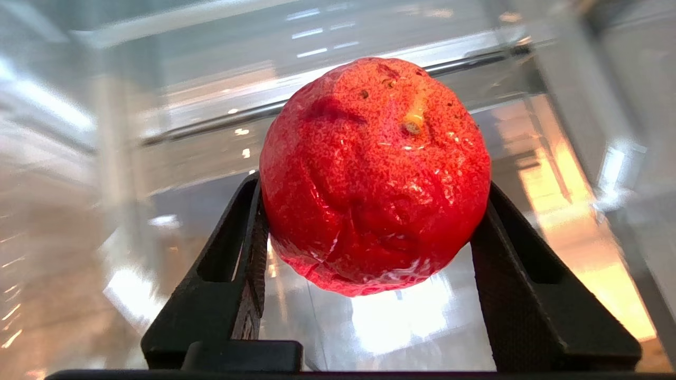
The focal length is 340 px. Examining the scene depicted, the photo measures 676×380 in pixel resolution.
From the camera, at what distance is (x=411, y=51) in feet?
1.25
